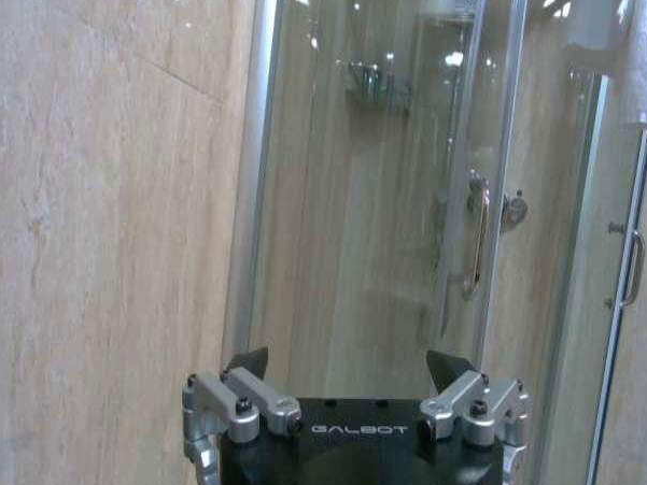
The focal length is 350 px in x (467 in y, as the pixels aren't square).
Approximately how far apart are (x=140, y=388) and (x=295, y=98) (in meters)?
0.460

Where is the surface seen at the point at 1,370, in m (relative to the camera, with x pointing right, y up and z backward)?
(-0.320, -0.096, -0.356)

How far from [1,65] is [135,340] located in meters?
0.266

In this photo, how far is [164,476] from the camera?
0.533m

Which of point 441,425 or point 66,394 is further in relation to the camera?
point 66,394

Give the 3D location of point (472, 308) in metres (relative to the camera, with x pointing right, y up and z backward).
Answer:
(0.239, -0.079, -0.558)

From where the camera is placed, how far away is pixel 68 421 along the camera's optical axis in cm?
41.0

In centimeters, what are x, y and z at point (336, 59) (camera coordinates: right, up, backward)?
(2.5, 26.5, -67.6)

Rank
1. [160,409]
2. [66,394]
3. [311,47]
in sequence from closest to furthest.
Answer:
[66,394] → [160,409] → [311,47]

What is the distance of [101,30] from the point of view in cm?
40.4

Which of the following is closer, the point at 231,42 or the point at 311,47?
the point at 231,42

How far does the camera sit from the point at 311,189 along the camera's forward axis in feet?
2.251

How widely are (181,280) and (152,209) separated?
92mm

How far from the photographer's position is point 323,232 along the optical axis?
0.682 meters

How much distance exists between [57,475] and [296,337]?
39.7 cm

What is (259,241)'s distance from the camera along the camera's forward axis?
0.669 m

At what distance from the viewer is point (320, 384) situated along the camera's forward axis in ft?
2.301

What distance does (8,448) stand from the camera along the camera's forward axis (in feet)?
1.200

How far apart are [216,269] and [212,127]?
171mm

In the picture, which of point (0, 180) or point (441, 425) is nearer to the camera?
point (441, 425)

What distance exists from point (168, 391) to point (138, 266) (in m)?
0.156

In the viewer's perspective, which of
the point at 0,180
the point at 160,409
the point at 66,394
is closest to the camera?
the point at 0,180

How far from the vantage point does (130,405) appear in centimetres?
47.6
